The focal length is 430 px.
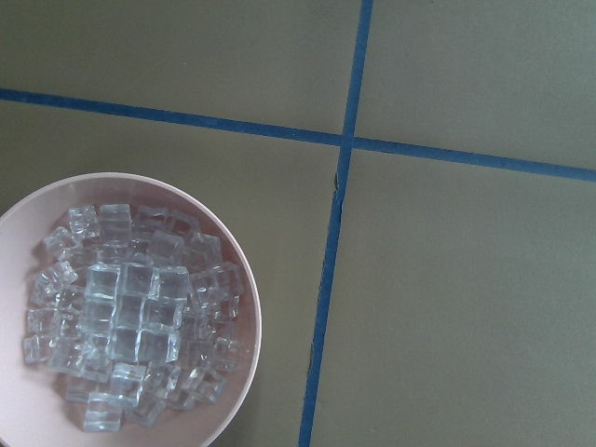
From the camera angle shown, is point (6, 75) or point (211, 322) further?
point (6, 75)

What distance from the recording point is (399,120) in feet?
1.25

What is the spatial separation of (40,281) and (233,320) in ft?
0.49

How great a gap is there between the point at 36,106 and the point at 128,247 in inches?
6.75

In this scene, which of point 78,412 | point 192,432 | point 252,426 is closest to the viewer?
point 192,432

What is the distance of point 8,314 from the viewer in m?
0.32

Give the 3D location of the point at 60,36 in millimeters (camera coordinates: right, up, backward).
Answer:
(-215, 168, -388)

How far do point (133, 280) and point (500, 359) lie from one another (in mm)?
313

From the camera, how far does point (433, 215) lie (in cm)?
37.9

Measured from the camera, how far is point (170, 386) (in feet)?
1.07

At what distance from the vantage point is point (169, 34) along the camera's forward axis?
0.39 meters

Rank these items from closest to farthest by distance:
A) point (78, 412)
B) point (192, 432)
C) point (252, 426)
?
point (192, 432), point (78, 412), point (252, 426)

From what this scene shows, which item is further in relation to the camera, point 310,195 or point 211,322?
point 310,195

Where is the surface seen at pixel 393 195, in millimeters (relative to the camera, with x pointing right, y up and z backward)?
(83, 24, -380)

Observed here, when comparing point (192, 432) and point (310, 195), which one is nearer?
point (192, 432)

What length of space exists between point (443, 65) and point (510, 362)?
26.8 centimetres

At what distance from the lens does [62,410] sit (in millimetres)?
324

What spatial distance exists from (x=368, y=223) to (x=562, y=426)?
24.4 cm

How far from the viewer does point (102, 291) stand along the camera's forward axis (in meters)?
0.32

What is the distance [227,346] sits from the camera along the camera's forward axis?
332 millimetres

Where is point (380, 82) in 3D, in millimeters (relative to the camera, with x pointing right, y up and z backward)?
(72, 124, -384)

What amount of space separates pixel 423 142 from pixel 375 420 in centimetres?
24.6

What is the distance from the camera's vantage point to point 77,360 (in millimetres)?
328
